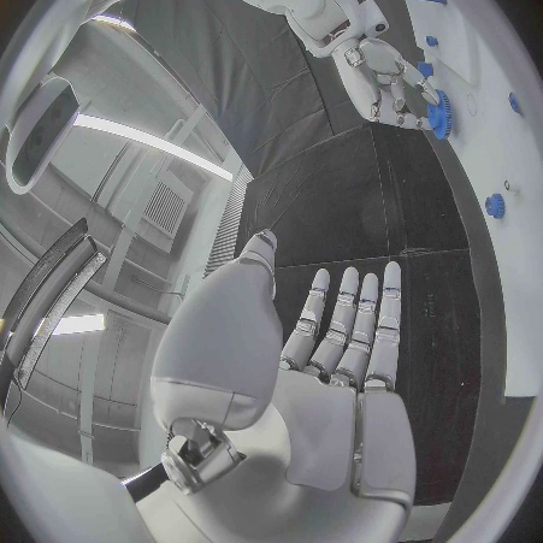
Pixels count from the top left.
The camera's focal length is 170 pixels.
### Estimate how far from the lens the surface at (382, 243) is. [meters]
0.591 metres

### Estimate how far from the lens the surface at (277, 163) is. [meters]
1.275 metres

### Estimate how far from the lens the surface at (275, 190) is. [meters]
1.150 metres

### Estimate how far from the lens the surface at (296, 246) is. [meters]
0.865 metres

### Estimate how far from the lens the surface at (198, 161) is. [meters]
1.504 metres

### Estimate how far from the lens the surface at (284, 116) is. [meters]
0.981 metres

